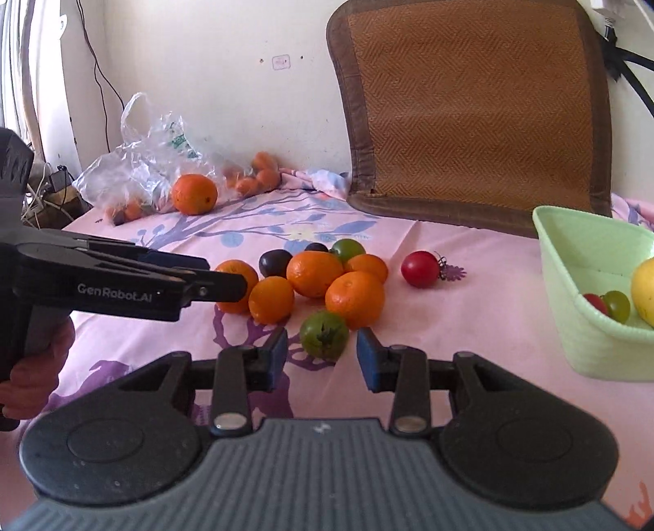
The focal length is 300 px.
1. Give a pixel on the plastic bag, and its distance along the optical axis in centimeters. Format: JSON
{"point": [143, 164], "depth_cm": 46.0}
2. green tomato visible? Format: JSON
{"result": true}
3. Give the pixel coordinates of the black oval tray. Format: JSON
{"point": null}
